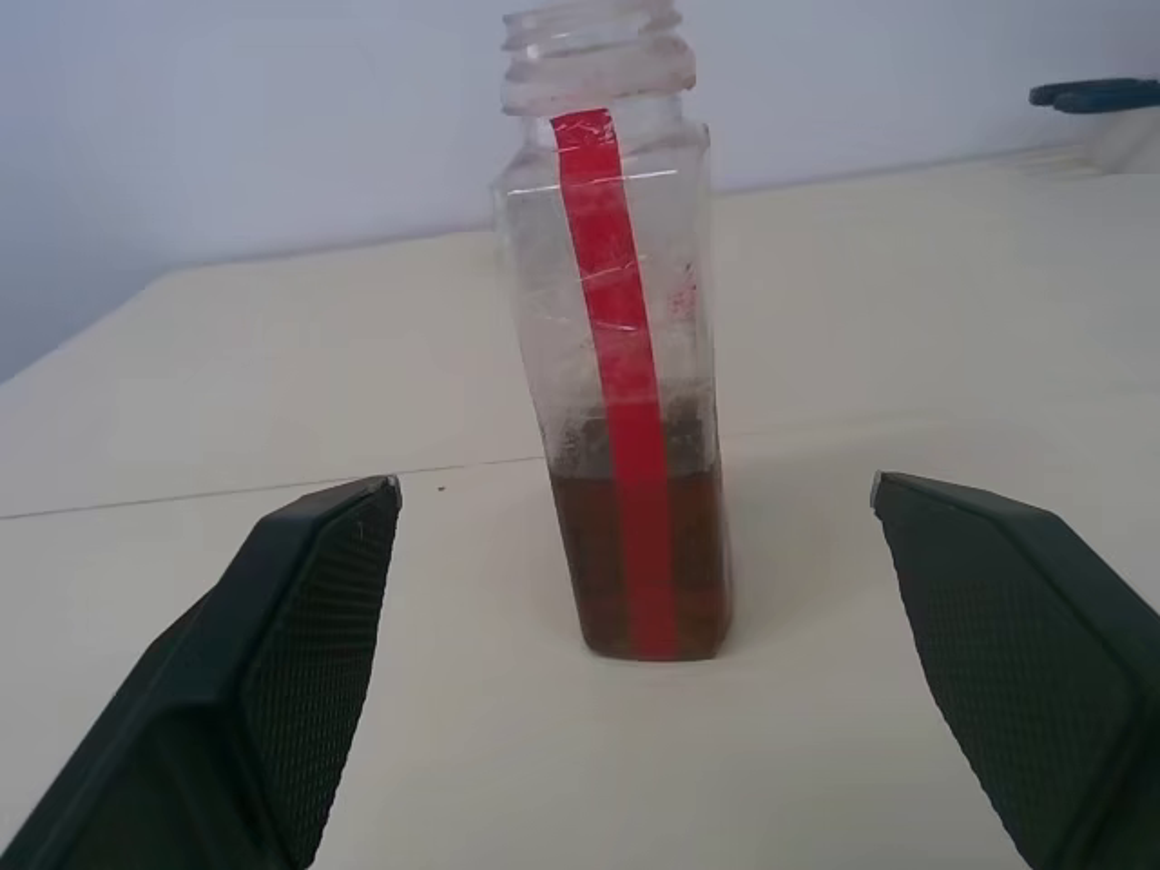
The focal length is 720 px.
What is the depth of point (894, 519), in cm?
9.7
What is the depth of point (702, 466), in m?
0.170
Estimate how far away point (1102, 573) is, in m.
0.066
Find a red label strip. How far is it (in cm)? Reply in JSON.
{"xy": [586, 135], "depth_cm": 14.0}
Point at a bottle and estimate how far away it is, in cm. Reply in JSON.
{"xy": [602, 194], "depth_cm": 13.8}
